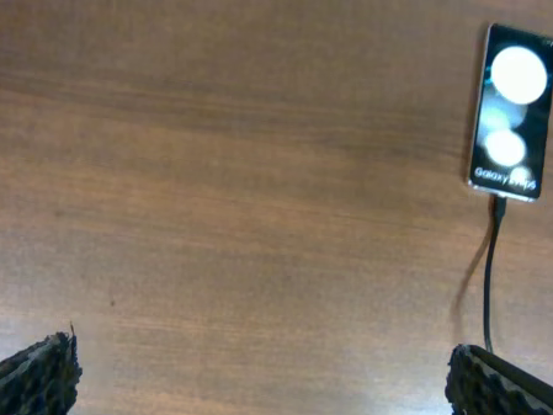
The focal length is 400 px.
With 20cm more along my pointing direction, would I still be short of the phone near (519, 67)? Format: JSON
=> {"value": true}
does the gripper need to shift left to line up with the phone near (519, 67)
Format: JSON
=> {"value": false}
